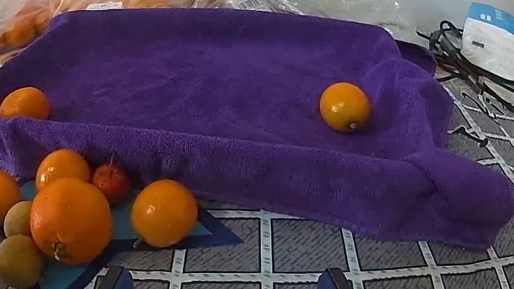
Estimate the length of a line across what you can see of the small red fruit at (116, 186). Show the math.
Real size: about 2.3 cm
Edge pixels: (99, 166), (126, 198)
Apparent size = sqrt((126 - 99)^2 + (198 - 166)^2) = 42 px
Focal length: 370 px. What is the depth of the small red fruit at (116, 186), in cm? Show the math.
Distance = focal length * real size / apparent size = 370 * 2.3 / 42 = 20.3 cm
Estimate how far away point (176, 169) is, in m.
0.191
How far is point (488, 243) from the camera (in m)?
0.161
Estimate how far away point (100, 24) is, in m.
0.343
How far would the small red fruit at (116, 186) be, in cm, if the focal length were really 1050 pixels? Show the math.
Distance = focal length * real size / apparent size = 1050 * 2.3 / 42 = 57.5 cm
